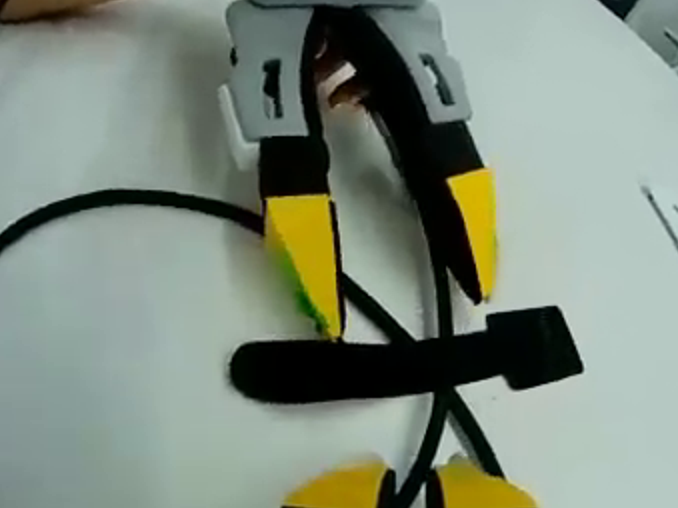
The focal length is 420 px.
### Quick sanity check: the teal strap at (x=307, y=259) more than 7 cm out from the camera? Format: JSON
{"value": null}

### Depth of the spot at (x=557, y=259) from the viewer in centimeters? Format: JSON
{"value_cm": 19.8}

